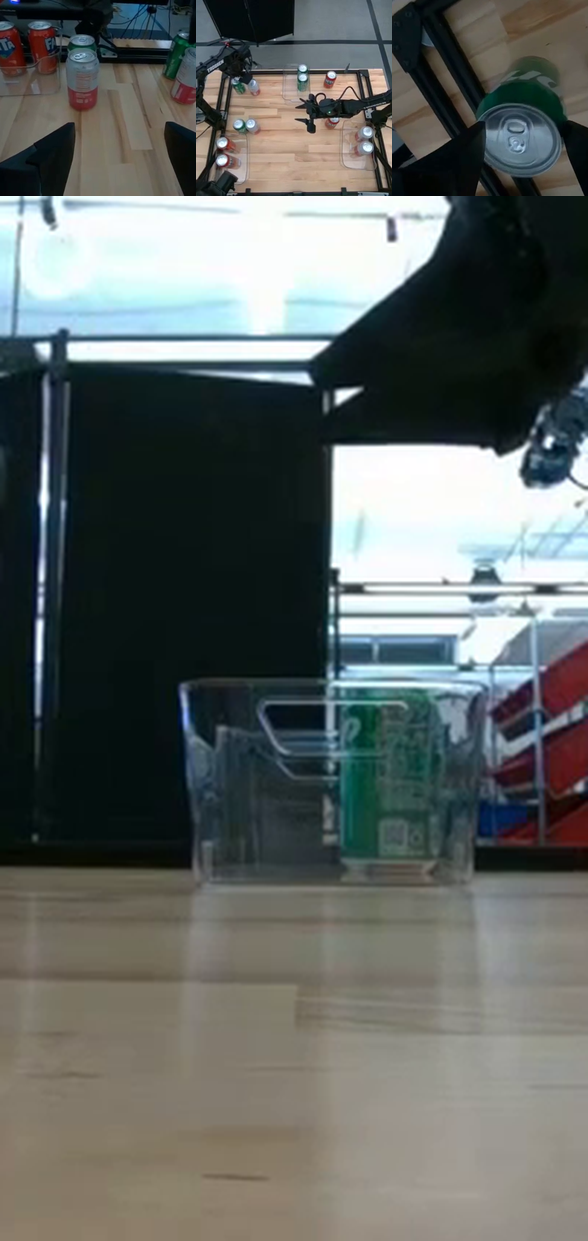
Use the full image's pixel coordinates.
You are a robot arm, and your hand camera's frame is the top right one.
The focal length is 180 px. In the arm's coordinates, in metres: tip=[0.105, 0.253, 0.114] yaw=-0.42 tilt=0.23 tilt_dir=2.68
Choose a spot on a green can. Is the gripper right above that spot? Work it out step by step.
Green can: pixel (521, 129)
Spot straight below the gripper: (523, 129)
Offset right in the image ~ -0.001 m
Offset up in the image ~ 0.001 m
Image right, in the arm's axes = (cos(yaw), sin(yaw)) = (cos(-0.42), sin(-0.42)) = (0.913, -0.408)
Image up, in the arm's axes = (-sin(yaw), cos(yaw)) = (0.408, 0.913)
Move = offset right * image right + offset up * image up = -0.001 * (0.913, -0.408) + 0.001 * (0.408, 0.913) = (-0.001, 0.001) m
Target = tip + move = (0.105, 0.253) + (-0.001, 0.001) = (0.104, 0.254) m
Distance to move = sqrt((-0.001)**2 + 0.001**2) = 0.001 m
Lined up (within 0.02 m)? 0.001 < 0.02, so yes
